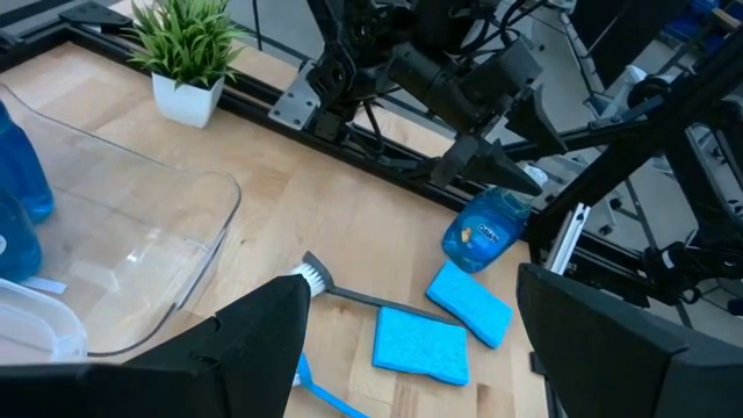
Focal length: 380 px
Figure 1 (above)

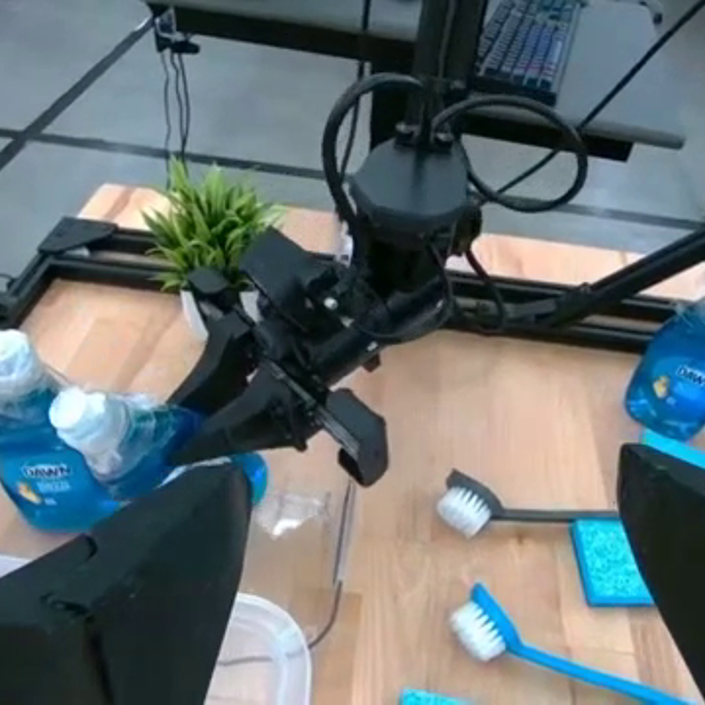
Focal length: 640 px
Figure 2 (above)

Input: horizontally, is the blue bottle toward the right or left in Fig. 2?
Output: Left.
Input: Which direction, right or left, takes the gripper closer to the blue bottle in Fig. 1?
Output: Left.
